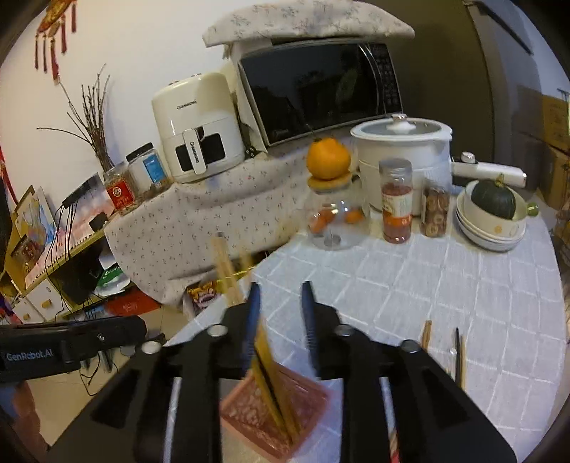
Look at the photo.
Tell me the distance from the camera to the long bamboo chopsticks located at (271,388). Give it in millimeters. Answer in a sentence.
I'd estimate 153 mm.
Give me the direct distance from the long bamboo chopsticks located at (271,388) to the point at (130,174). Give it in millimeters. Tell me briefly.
Around 654 mm.
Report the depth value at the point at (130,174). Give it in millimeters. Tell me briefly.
Somewhere near 522 mm.
